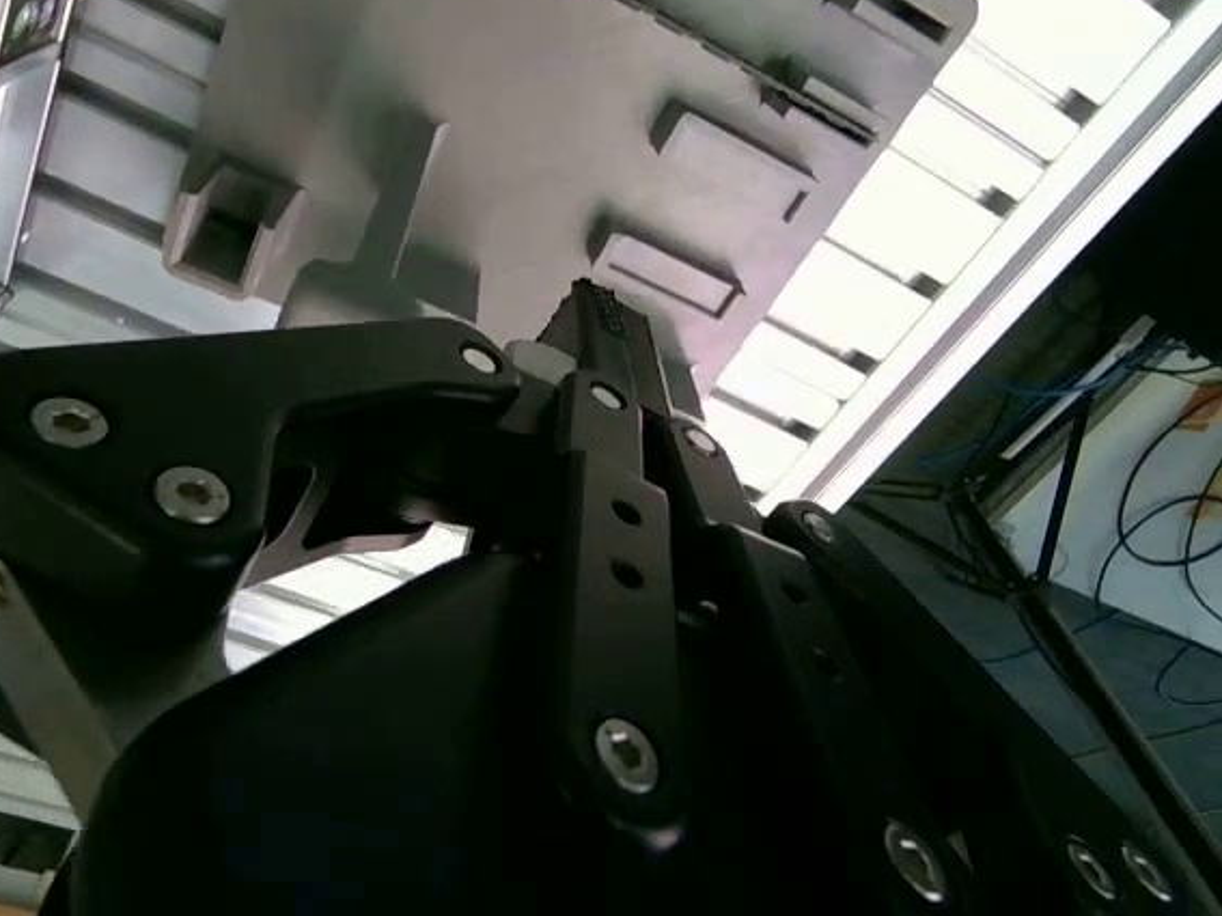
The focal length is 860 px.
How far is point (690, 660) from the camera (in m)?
0.091
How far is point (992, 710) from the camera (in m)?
0.097
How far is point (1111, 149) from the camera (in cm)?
30.8
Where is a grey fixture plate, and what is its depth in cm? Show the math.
Position in the image: (380, 11)
Edge pixels: (227, 30), (877, 156)
Apparent span = √((877 − 227)² + (156 − 30)²) = 662 px
Actual span ≈ 22.4 cm
Distance = focal length × actual span / apparent span = 860 × 22.4 / 662 = 29.1 cm
